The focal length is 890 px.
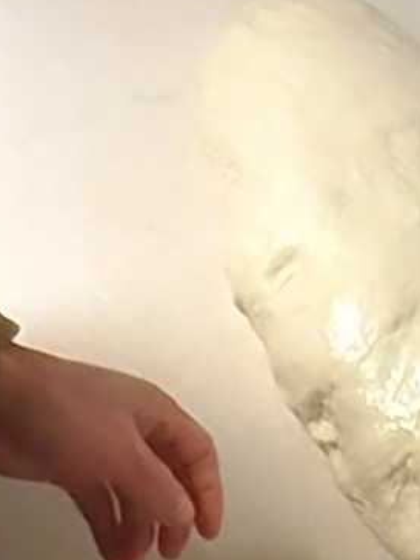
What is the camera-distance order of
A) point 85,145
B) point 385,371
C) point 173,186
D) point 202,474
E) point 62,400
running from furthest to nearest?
point 85,145 > point 173,186 > point 385,371 > point 202,474 > point 62,400

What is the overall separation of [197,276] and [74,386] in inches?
10.51

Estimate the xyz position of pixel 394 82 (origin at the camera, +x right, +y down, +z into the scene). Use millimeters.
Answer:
(140, -151, 664)

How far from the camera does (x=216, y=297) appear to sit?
0.656 meters

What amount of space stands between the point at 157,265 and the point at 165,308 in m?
0.038

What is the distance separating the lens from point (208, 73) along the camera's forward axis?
74.3cm

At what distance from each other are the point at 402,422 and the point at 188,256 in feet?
0.752

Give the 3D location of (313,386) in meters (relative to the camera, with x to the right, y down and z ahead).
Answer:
(0.064, 0.066, 0.552)

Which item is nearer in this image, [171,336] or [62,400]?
[62,400]

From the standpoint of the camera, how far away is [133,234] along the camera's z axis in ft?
2.346

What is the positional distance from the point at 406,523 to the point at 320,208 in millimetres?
215

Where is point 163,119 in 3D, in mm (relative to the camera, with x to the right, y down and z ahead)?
(-39, -137, 759)

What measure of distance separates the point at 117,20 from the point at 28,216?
24.7 centimetres

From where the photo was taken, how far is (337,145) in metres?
0.632

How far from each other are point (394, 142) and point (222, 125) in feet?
0.484

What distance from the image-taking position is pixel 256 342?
25.02 inches

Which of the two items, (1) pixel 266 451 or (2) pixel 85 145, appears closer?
(1) pixel 266 451

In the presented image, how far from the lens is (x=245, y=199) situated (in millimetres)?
652

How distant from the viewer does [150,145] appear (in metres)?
0.750

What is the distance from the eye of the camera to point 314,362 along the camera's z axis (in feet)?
1.803

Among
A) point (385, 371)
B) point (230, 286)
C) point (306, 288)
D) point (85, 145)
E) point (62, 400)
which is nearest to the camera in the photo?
point (62, 400)

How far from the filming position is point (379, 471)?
52.2 centimetres

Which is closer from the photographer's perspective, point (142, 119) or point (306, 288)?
point (306, 288)
